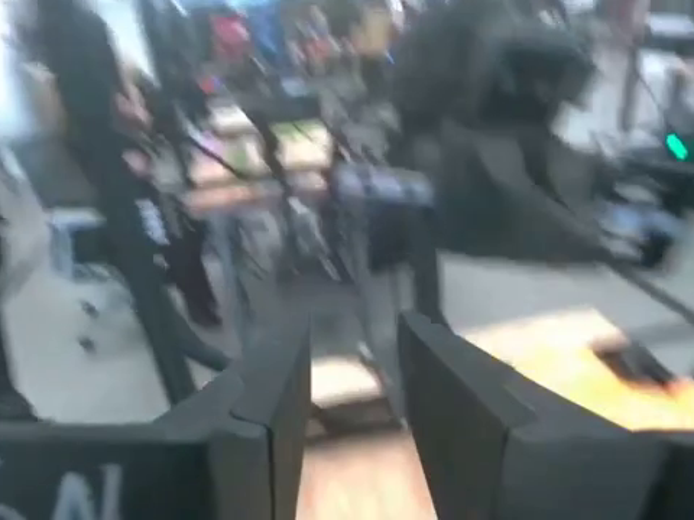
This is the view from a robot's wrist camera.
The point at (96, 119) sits 0.491 meters from the camera.
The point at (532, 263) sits 0.213 meters from the camera.
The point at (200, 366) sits 0.640 meters from the camera.
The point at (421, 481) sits 0.691 meters from the camera.
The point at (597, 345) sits 0.938 meters from the camera.
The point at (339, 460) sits 0.735 meters from the camera.
